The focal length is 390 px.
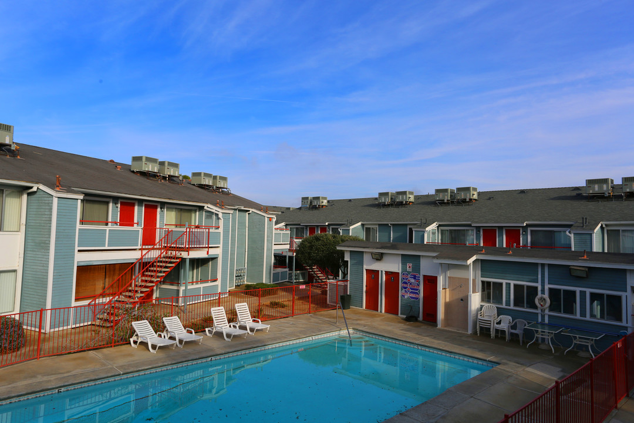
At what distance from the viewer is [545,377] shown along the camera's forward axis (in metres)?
12.0

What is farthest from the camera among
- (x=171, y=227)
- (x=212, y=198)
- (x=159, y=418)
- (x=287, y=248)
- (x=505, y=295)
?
(x=287, y=248)

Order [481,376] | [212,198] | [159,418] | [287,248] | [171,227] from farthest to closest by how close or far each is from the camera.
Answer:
[287,248]
[212,198]
[171,227]
[481,376]
[159,418]

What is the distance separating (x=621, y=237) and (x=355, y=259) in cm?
1682

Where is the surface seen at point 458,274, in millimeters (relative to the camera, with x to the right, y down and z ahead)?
(6532, 2920, 18016)

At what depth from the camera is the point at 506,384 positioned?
1144 centimetres

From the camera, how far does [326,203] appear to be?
152 ft

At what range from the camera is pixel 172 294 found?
73.2ft

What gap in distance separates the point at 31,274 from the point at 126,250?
3.94 m

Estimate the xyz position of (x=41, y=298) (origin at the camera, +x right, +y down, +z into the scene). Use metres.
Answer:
(-11.13, 3.50, 15.73)

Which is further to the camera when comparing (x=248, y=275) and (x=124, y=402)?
(x=248, y=275)

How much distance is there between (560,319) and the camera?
1543 cm

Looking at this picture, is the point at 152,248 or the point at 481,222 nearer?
the point at 152,248

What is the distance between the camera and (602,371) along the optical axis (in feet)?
30.1

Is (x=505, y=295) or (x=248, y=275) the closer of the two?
(x=505, y=295)

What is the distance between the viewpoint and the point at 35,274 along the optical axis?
15930 mm

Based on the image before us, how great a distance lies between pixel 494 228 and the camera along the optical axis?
29156mm

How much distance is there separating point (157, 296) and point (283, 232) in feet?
42.3

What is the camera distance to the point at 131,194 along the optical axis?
19.4 m

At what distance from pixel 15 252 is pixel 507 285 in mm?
20805

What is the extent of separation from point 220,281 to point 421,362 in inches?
541

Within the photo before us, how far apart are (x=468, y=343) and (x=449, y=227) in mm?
17364

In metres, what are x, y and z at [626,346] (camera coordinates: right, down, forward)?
(8.45, 3.68, 10.64)
